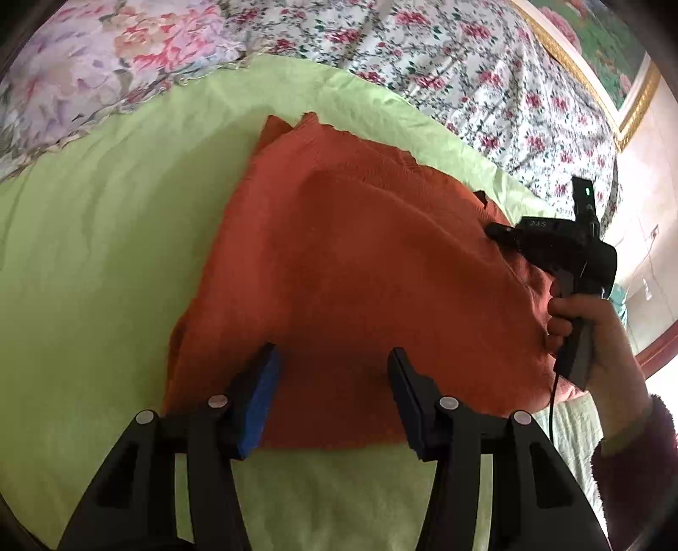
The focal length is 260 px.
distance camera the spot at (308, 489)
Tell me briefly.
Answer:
The camera is separated from the spot at (308, 489) by 3.5 in.
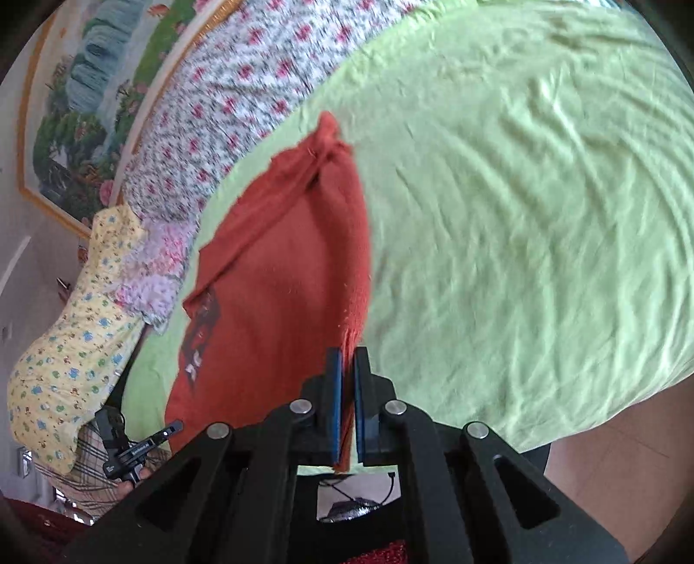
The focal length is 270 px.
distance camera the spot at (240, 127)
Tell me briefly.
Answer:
The camera is separated from the spot at (240, 127) by 23.1 in.
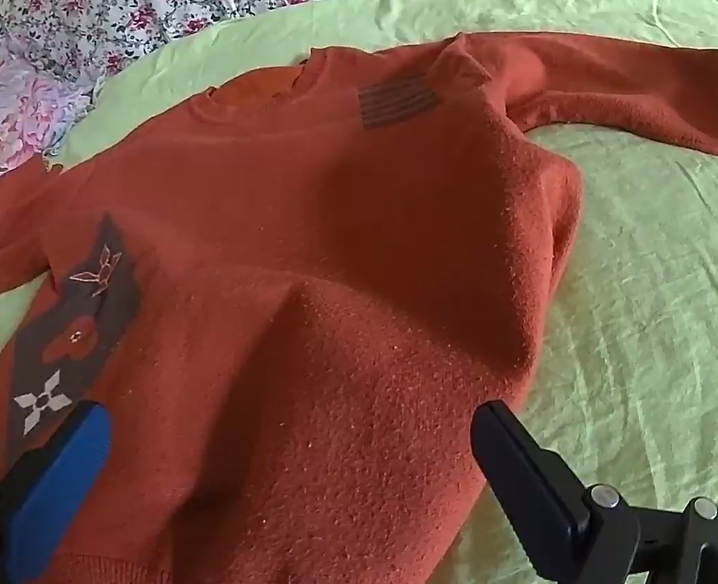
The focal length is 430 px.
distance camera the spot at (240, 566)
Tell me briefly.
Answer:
The camera is separated from the spot at (240, 566) by 5.2 in.
